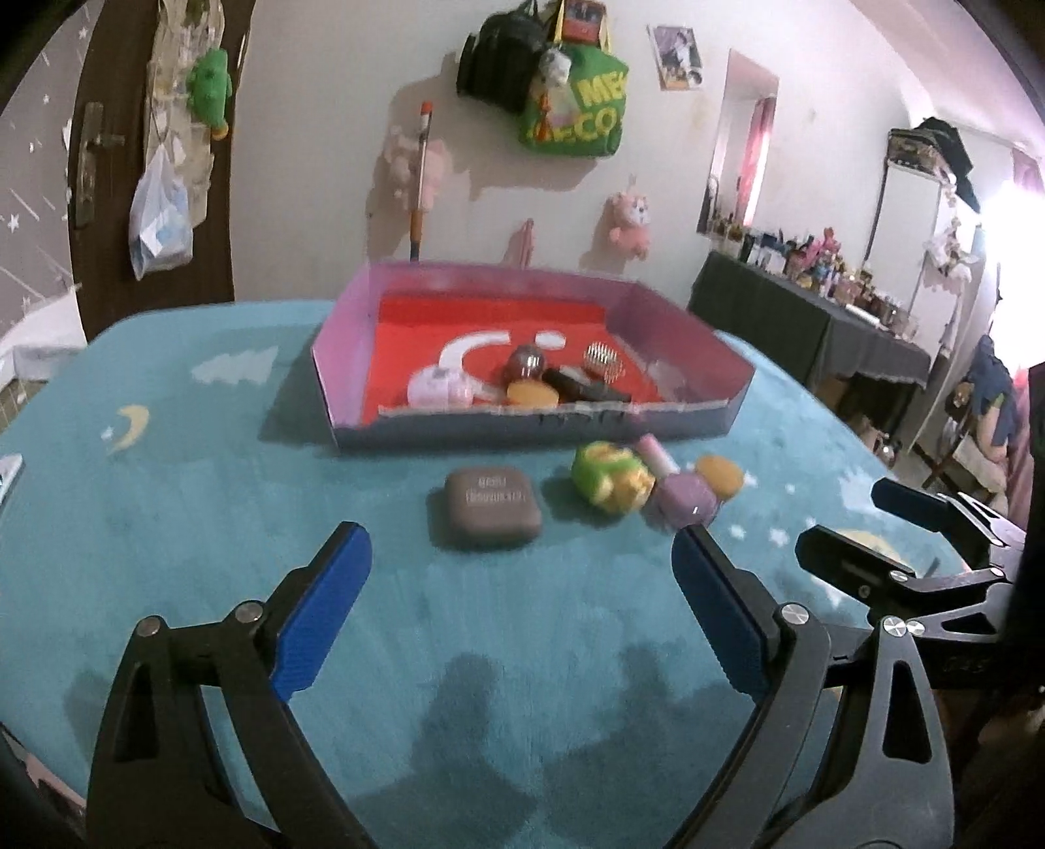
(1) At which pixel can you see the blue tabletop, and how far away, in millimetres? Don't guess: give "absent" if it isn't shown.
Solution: column 196, row 523, 166 mm
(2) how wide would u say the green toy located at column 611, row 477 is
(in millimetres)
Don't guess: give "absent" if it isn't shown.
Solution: 47 mm.
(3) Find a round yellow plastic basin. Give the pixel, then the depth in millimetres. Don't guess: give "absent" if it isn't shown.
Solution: absent
